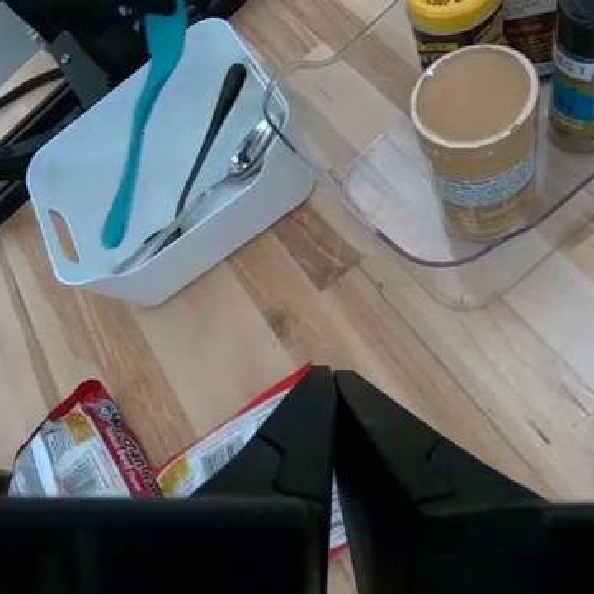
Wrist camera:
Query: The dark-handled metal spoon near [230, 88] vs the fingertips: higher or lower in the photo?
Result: higher
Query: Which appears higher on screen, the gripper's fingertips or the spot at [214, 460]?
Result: the gripper's fingertips
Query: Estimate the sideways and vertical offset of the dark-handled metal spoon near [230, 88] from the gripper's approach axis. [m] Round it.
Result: 0.05 metres left, 0.06 metres up
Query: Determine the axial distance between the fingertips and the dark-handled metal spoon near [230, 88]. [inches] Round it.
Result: 14 inches
